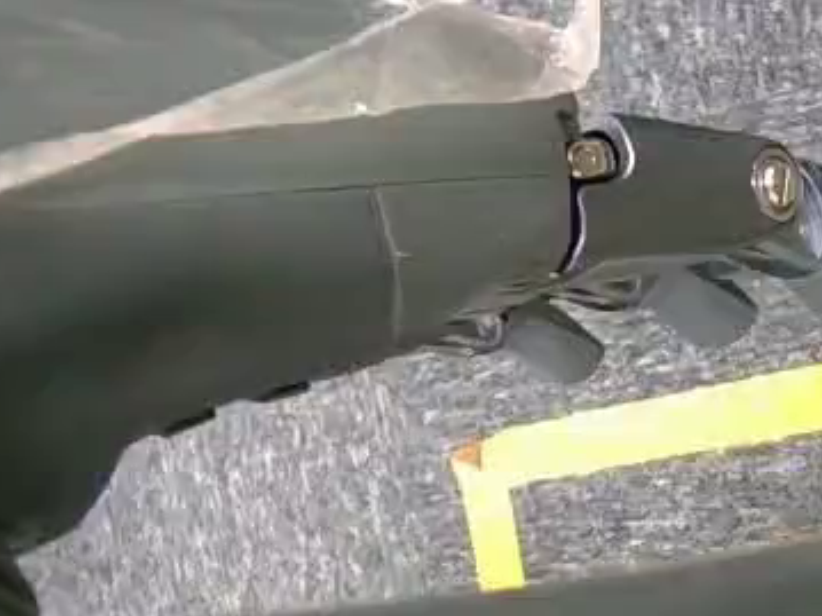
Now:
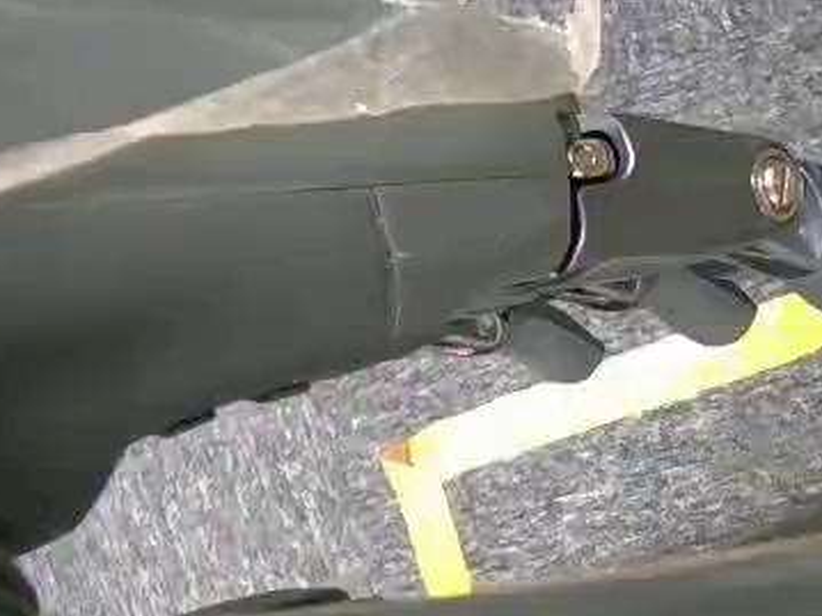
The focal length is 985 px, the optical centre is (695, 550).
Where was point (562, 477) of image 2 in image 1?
[633, 501]
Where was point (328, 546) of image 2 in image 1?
[387, 535]
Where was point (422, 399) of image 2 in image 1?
[499, 402]
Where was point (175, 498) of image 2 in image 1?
[238, 465]
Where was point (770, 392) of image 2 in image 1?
out of view
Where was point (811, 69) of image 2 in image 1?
out of view
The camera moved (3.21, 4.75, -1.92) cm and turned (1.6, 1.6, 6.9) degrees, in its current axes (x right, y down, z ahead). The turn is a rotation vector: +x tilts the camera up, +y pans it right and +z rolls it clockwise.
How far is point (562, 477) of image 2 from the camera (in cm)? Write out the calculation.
Match in image 1: (633, 501)
Lens distortion: small
Corrected for the turn = (633, 501) rotated by (-1.6, -1.6, -6.9) degrees = (602, 538)
Disparity in y = 538 − 477 = 61 px
Pixels from centre = 538 − 550 = -12 px
Depth = (focal length × move down − pixels from centre × move ahead) ÷ disparity = (985 × 4.75 − (-12) × (-1.92)) ÷ 61 = (4678.75 − 23.04) ÷ 61 = 4655.71 ÷ 61 = 76.3 cm
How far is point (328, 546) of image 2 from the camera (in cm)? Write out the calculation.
Match in image 1: (387, 535)
Lens distortion: small
Corrected for the turn = (387, 535) rotated by (-1.6, -1.6, -6.9) degrees = (359, 602)
Disparity in y = 602 − 546 = 56 px
Pixels from centre = 602 − 550 = 52 px
Depth = (focal length × move down − pixels from centre × move ahead) ÷ disparity = (985 × 4.75 − 52 × (-1.92)) ÷ 56 = (4678.75 − (-99.84)) ÷ 56 = 4778.59 ÷ 56 = 85.3 cm
